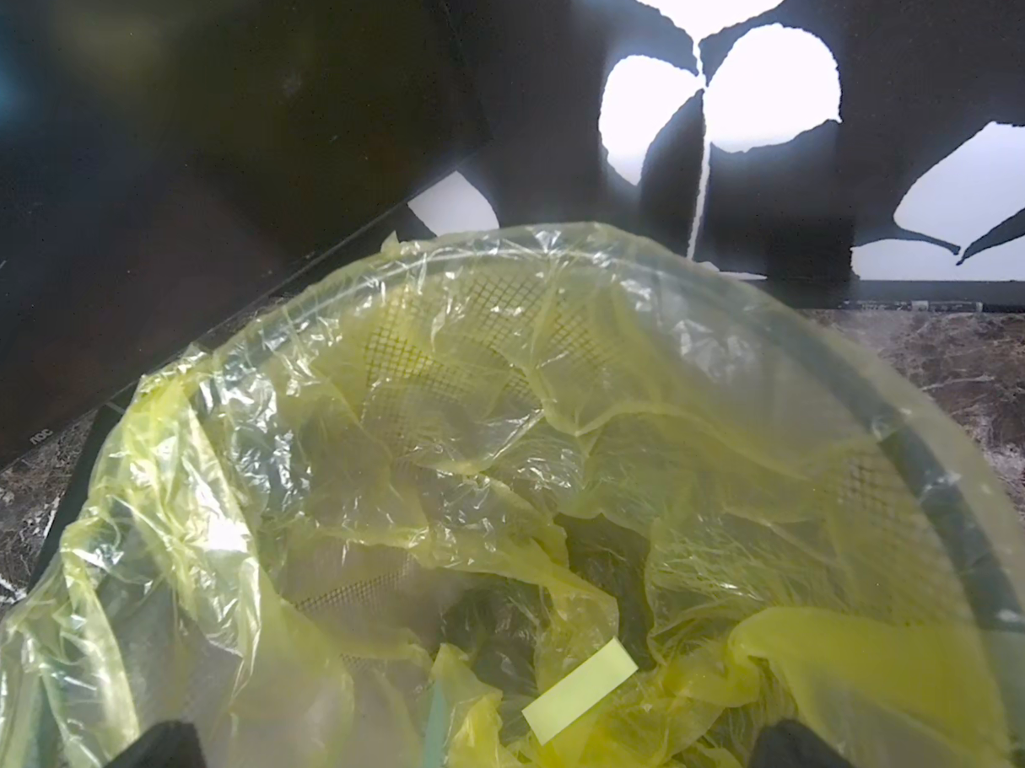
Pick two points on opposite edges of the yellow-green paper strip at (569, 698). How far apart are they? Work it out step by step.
True span ≈ 6.6 cm
Edges: (531, 728), (627, 653)
Span in pixels = √((627 − 531)² + (728 − 653)²) = 122 px
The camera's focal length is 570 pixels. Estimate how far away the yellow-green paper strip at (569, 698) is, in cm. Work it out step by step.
Depth = focal length × true span / span in pixels = 570 × 6.6 / 122 = 30.8 cm
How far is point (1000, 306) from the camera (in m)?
0.406
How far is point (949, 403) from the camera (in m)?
0.373
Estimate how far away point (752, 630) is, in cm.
18.5
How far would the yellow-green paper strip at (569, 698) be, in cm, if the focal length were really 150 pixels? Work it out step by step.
Depth = focal length × true span / span in pixels = 150 × 6.6 / 122 = 8.1 cm
